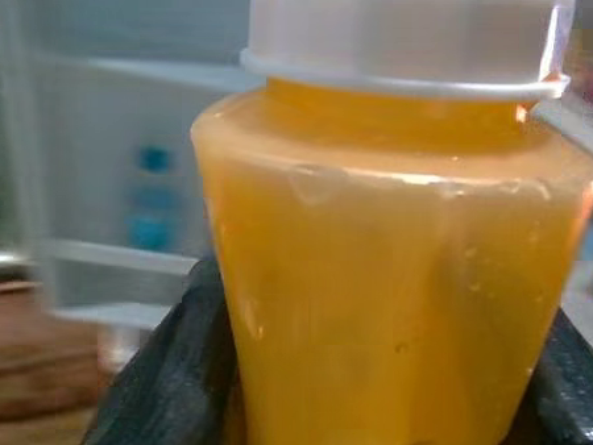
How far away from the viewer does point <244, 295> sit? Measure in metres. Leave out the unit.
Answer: 0.060
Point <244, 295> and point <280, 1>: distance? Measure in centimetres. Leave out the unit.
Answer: 3.4
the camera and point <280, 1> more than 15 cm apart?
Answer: no
